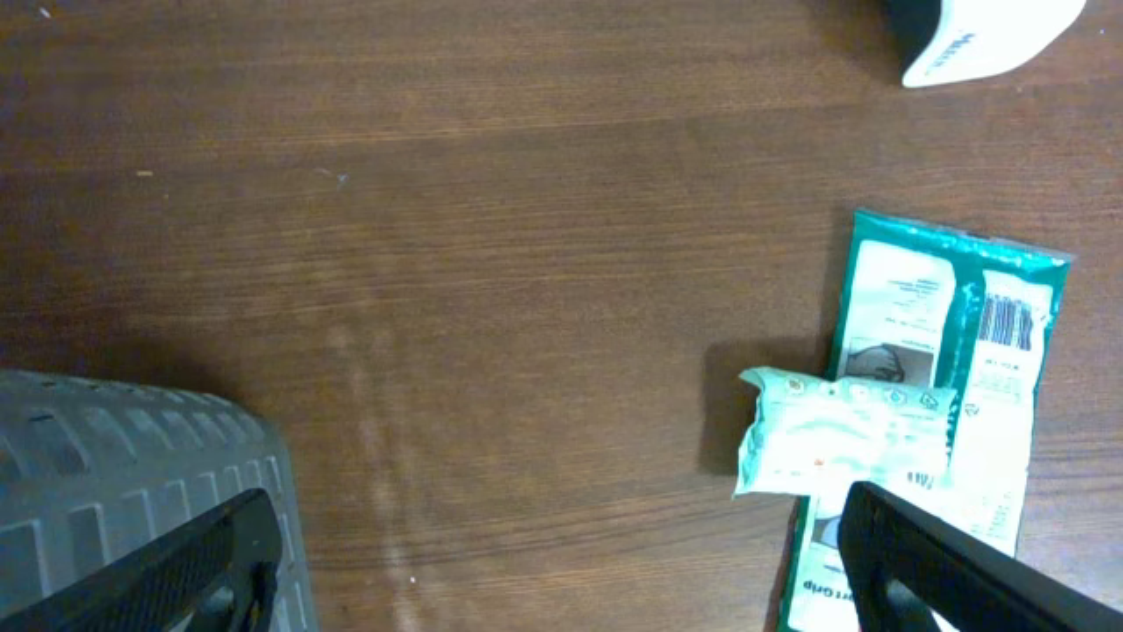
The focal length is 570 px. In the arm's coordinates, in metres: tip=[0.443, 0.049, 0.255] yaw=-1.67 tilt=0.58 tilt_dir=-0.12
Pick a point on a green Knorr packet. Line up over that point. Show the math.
Green Knorr packet: pixel (953, 292)
Going straight down, the gripper lands at: (555, 423)
Offset right in the picture ≈ 0.250 m
Offset up in the picture ≈ 0.082 m
Picture right, in the arm's axes = (cos(yaw), sin(yaw)) = (cos(-1.67), sin(-1.67)) = (-0.099, -0.995)
Picture up, in the arm's axes = (-sin(yaw), cos(yaw)) = (0.995, -0.099)
Move = offset right × picture right + offset up × picture up = 0.250 × (-0.099, -0.995) + 0.082 × (0.995, -0.099) = (0.057, -0.257) m
Target = tip + move = (0.443, 0.049) + (0.057, -0.257) = (0.500, -0.208) m
Distance to move = √(0.057² + (-0.257)²) = 0.263 m
Lined up before moving (within 0.02 m)? 0.263 ≥ 0.02, so no
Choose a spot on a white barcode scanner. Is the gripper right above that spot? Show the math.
White barcode scanner: pixel (965, 37)
Going straight down, the gripper lands at: (555, 423)
Offset right in the picture ≈ 0.244 m
Offset up in the picture ≈ 0.231 m
Picture right, in the arm's axes = (cos(yaw), sin(yaw)) = (cos(-1.67), sin(-1.67)) = (-0.099, -0.995)
Picture up, in the arm's axes = (-sin(yaw), cos(yaw)) = (0.995, -0.099)
Move = offset right × picture right + offset up × picture up = 0.244 × (-0.099, -0.995) + 0.231 × (0.995, -0.099) = (0.206, -0.266) m
Target = tip + move = (0.443, 0.049) + (0.206, -0.266) = (0.649, -0.217) m
Distance to move = √(0.206² + (-0.266)²) = 0.336 m
Lined up (within 0.02 m)? 0.336 ≥ 0.02, so no
